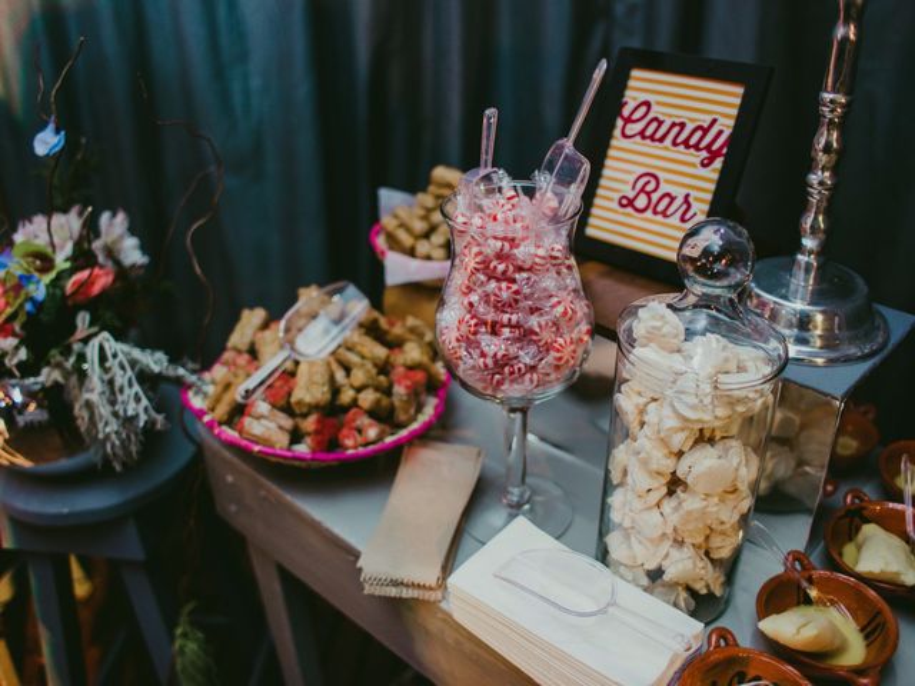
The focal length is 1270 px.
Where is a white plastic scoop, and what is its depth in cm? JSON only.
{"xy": [582, 592], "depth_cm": 106.0}
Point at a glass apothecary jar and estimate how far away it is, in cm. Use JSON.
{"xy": [691, 425], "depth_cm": 101.3}
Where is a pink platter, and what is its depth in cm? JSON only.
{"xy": [319, 458], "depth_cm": 124.2}
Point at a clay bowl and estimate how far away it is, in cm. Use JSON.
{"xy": [854, 438], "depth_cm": 129.1}
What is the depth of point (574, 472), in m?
1.31
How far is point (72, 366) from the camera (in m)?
1.34
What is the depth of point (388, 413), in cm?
128.9
